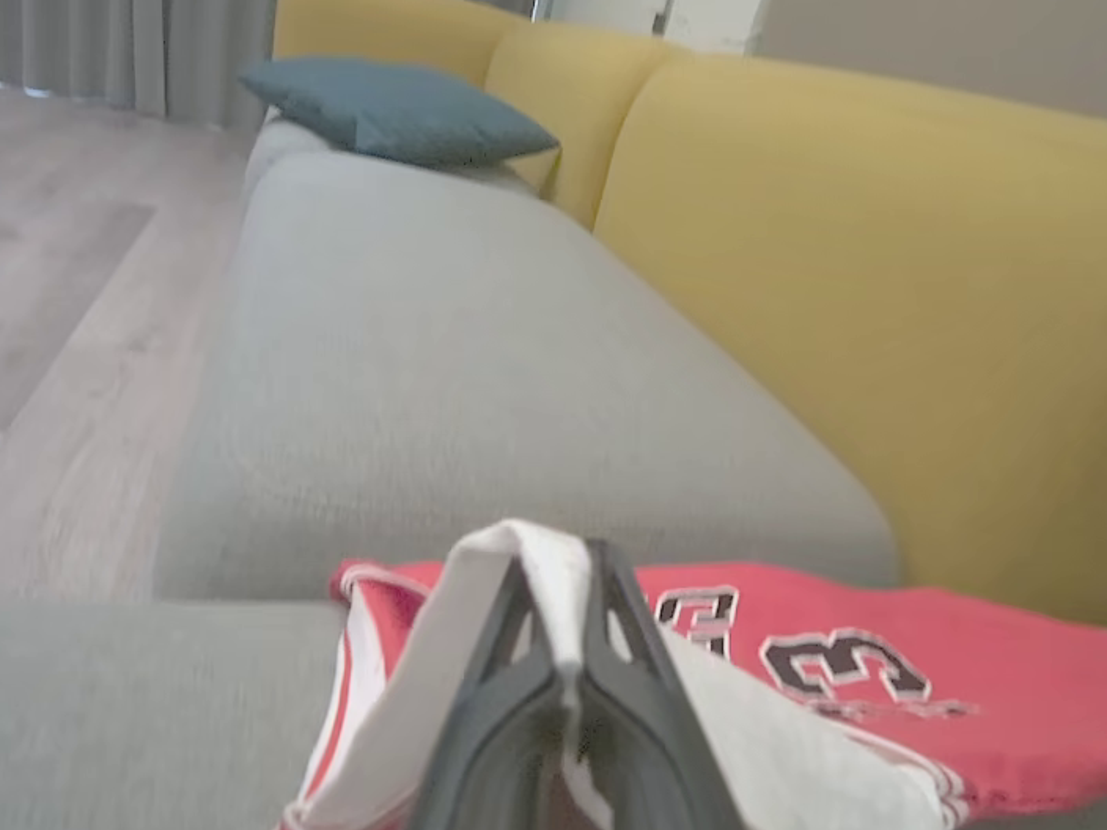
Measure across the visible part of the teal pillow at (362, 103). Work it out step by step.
True span ≈ 63.7 cm
Endpoints: (240, 78), (556, 144)
Apparent span = √((556 - 240)² + (144 - 78)²) = 323 px
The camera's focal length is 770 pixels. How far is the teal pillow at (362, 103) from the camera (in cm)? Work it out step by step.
Distance from the camera = focal length · true span / apparent span = 770 · 63.7 / 323 = 151.9 cm
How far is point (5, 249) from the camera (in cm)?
147.9
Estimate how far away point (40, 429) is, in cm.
100.2
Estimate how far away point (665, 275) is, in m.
1.171
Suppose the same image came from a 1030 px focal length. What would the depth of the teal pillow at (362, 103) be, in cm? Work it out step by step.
Distance from the camera = focal length · true span / apparent span = 1030 · 63.7 / 323 = 203.1 cm
